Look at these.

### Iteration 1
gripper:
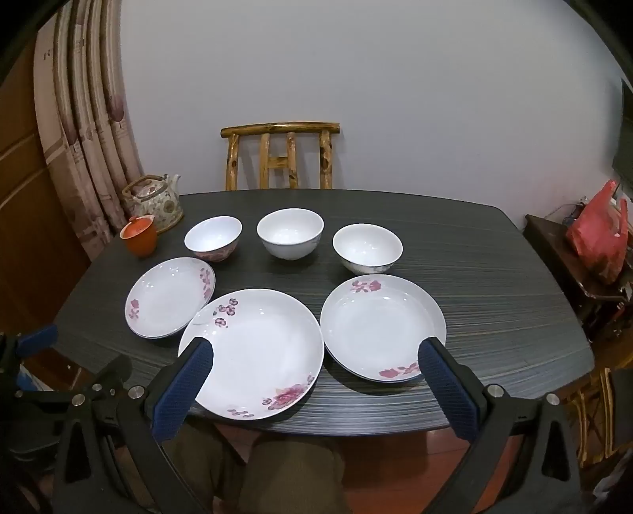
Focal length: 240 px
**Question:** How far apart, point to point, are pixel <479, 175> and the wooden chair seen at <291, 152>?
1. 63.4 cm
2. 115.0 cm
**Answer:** 1.


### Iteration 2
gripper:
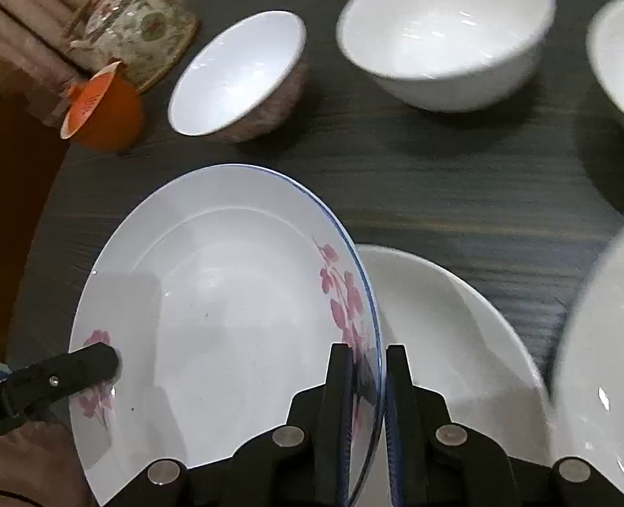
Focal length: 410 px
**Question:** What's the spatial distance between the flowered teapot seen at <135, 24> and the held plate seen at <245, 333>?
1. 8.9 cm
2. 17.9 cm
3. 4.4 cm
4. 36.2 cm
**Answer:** 4.

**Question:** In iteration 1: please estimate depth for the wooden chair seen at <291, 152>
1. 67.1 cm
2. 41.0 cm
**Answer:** 1.

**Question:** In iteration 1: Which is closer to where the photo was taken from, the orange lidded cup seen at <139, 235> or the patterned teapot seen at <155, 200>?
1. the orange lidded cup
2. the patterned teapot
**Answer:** 1.

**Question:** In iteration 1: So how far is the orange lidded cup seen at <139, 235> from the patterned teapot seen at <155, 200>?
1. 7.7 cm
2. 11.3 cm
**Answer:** 2.

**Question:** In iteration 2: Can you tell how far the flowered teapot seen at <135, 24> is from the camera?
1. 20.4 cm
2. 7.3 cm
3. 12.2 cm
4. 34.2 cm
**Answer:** 4.

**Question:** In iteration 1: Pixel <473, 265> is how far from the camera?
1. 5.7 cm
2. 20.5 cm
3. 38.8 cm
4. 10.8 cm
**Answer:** 3.

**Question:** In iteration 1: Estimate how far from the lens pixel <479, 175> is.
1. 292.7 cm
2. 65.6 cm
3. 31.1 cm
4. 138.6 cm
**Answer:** 2.

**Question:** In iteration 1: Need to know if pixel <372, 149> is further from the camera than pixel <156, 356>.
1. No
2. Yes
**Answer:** 2.

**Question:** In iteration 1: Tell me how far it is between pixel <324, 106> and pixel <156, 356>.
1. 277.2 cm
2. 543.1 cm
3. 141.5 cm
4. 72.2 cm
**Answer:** 4.

